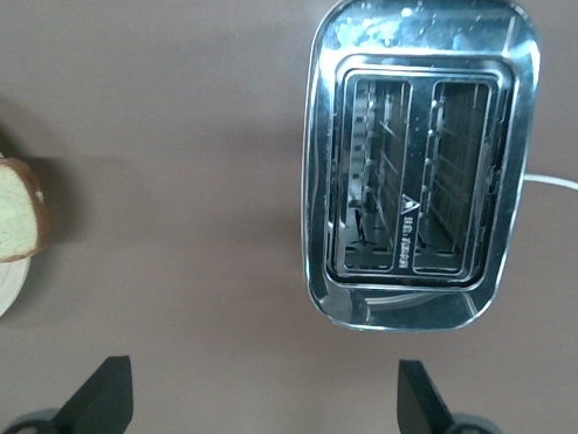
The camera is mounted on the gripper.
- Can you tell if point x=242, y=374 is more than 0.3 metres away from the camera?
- Yes
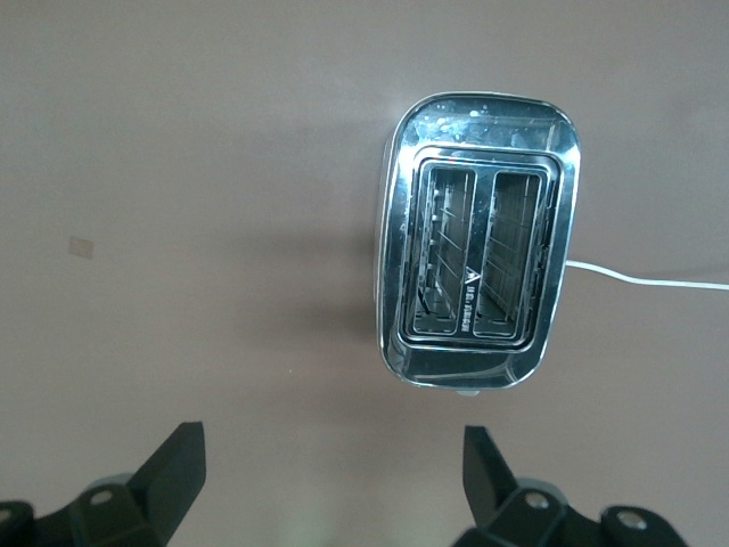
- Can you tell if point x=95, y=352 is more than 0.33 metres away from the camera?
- Yes
